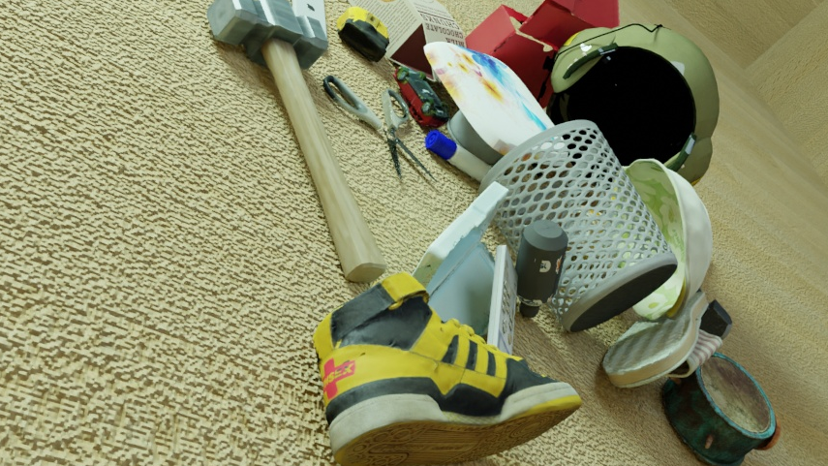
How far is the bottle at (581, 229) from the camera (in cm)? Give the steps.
Endpoints: (581, 208), (581, 253)
True size ~ 5.6 cm
Size in the image = 253 - 208 = 45 px
Focal length ~ 890 px
Distance from the camera = focal length * true size / size in the image = 890 * 5.6 / 45 = 110.8 cm
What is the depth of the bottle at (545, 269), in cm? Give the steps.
Endpoints: (549, 220), (526, 317)
True size ~ 10.0 cm
Size in the image = sqrt((549 - 526)**2 + (317 - 220)**2) = 100 px
Distance from the camera = focal length * true size / size in the image = 890 * 10.0 / 100 = 89.0 cm
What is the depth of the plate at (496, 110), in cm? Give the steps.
Endpoints: (434, 41), (505, 155)
True size ~ 16.1 cm
Size in the image = sqrt((505 - 434)**2 + (155 - 41)**2) = 134 px
Distance from the camera = focal length * true size / size in the image = 890 * 16.1 / 134 = 106.9 cm
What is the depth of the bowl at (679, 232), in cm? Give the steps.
Endpoints: (652, 158), (662, 317)
True size ~ 18.7 cm
Size in the image = sqrt((662 - 652)**2 + (317 - 158)**2) = 159 px
Distance from the camera = focal length * true size / size in the image = 890 * 18.7 / 159 = 104.7 cm
